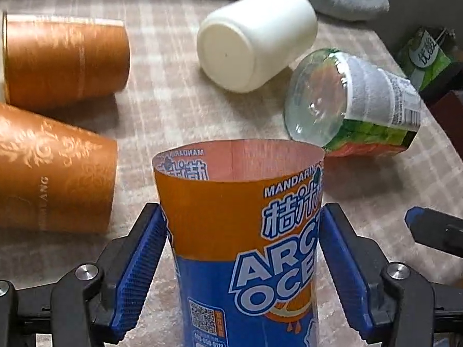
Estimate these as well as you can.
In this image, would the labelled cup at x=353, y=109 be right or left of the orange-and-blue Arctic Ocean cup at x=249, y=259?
right

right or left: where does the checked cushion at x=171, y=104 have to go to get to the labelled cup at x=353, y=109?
right

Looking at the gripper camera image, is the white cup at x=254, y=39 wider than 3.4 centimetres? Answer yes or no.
yes

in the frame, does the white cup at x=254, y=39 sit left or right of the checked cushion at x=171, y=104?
right

